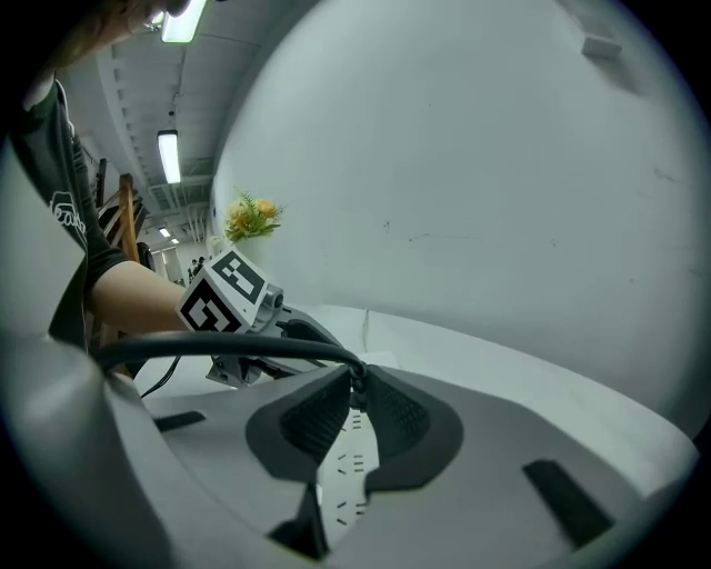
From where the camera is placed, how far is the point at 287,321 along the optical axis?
20.6 centimetres

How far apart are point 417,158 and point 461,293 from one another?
0.951 ft

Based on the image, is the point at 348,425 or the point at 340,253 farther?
the point at 340,253

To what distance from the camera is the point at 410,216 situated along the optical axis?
13.14 inches

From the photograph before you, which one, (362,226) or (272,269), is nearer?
(362,226)

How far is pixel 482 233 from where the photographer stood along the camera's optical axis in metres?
0.251

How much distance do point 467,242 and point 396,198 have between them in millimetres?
177

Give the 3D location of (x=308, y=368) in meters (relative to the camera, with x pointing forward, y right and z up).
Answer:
(0.169, -0.052, -0.093)

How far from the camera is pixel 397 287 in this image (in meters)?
0.405

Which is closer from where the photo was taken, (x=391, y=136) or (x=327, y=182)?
(x=391, y=136)

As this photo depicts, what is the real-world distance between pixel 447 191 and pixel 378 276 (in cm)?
25.2

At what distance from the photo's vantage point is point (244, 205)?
0.320m

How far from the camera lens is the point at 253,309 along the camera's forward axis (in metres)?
0.142

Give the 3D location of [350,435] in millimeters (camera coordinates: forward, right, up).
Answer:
(132, -5, -149)

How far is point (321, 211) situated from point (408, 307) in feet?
1.285

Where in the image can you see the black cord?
[221,349]

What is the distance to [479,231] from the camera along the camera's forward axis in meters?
0.254

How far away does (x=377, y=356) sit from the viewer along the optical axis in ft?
0.818
